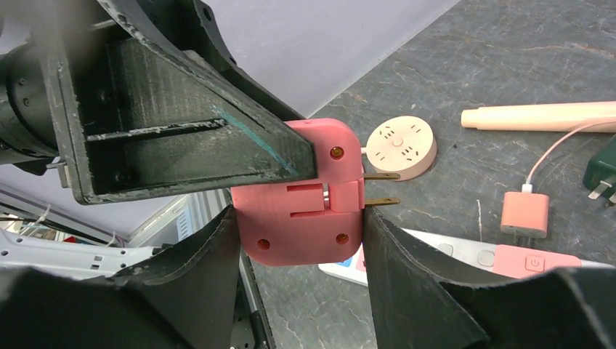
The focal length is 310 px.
From the plug at x=301, y=222 to the round socket at x=401, y=147 it is 14in.
The picture puts the plug at x=301, y=222 at a depth of 5in.
For point x=62, y=170 versus the round socket at x=401, y=147, closer to the camera is point x=62, y=170.
From the lens, point x=253, y=329 is about 18in away.
